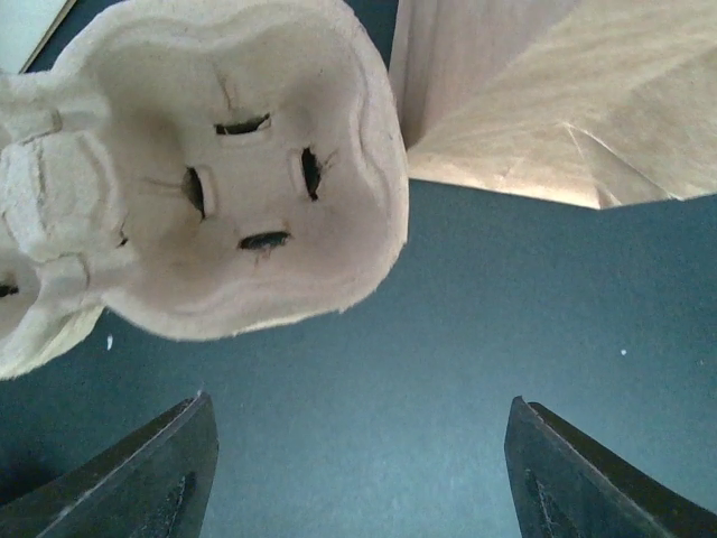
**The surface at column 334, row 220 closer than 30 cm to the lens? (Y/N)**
Y

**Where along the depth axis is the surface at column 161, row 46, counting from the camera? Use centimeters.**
13.3 cm

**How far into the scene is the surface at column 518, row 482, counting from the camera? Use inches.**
3.4 in

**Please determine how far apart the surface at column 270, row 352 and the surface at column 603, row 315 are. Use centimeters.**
17.3 cm

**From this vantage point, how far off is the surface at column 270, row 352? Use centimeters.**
21.2 cm

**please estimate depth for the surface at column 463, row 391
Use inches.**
8.8 in

